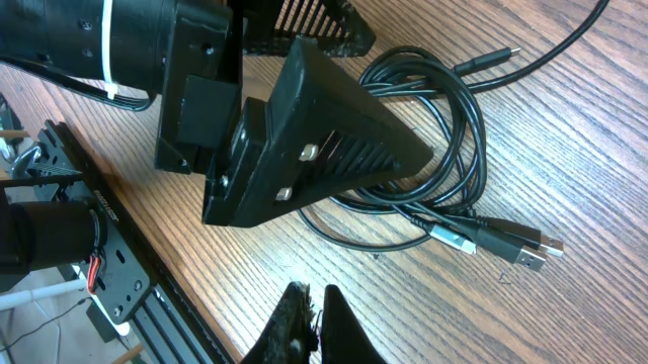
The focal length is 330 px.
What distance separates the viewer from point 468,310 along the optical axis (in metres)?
0.224

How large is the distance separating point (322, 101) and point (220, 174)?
50 mm

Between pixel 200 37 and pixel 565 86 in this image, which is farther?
pixel 565 86

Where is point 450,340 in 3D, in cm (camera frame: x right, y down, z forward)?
(9.0, 11.2, 22.8)

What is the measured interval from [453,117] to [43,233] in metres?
0.347

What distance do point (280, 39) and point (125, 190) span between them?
27.6cm

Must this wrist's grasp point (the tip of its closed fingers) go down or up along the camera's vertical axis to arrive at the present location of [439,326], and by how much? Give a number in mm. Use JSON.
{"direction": "down", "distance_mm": 68}

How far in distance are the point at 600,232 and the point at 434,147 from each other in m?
0.111

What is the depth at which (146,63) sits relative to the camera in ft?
0.359

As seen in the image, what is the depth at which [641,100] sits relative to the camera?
7.52 inches

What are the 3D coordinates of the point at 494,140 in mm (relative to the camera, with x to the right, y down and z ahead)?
(117, -27, 220)

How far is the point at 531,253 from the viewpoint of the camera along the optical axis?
184 millimetres

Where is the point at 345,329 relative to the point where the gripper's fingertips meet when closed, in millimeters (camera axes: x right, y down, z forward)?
(5, -4, -28)

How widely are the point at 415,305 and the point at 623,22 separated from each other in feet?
0.725

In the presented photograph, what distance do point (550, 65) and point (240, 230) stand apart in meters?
0.267

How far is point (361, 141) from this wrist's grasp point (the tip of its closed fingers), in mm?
53

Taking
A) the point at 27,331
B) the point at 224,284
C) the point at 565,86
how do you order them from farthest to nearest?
the point at 27,331 → the point at 224,284 → the point at 565,86

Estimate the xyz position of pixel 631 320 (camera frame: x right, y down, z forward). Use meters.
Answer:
(0.181, 0.082, 0.191)

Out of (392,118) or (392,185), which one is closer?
(392,118)

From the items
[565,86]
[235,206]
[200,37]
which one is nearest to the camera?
[200,37]

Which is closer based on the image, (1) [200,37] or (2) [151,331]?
(1) [200,37]

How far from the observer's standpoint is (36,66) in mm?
114

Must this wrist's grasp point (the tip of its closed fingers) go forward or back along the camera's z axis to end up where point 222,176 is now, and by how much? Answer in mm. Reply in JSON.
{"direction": "forward", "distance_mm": 19}

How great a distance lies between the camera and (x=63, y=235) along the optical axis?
0.298m

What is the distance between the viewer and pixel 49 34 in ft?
0.325

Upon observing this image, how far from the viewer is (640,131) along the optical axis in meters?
0.191

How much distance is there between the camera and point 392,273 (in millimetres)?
245
